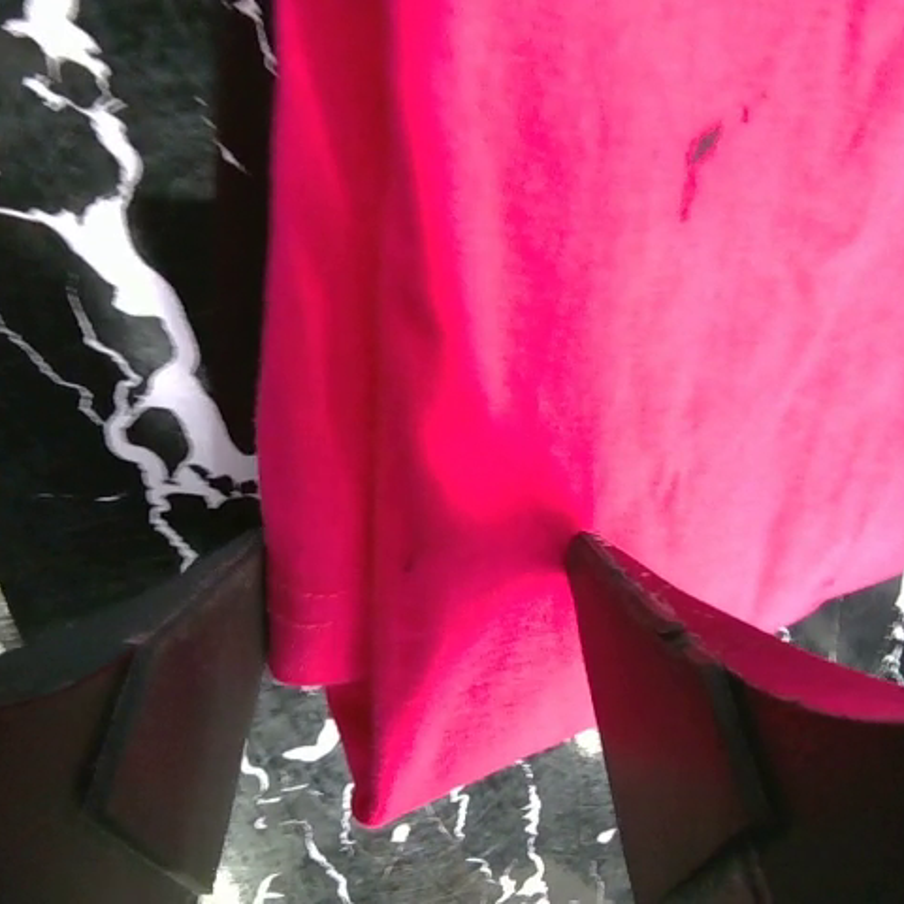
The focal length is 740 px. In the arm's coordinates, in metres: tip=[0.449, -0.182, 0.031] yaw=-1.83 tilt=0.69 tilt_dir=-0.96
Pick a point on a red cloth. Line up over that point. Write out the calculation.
Red cloth: pixel (656, 274)
Going straight down, the gripper lands at: (421, 554)
Gap right in the picture ~ 0.042 m
Gap up in the picture ~ 0.055 m
Picture right, in the arm's axes = (cos(yaw), sin(yaw)) = (cos(-1.83), sin(-1.83)) = (-0.256, -0.967)
Picture up, in the arm's axes = (-sin(yaw), cos(yaw)) = (0.967, -0.256)
Move = gap right * picture right + gap up * picture up = 0.042 * (-0.256, -0.967) + 0.055 * (0.967, -0.256) = (0.042, -0.055) m
Target = tip + move = (0.449, -0.182) + (0.042, -0.055) = (0.491, -0.237) m
Distance to move = sqrt(0.042**2 + (-0.055)**2) = 0.069 m
Already lined up (within 0.02 m)? 0.069 >= 0.02, so no
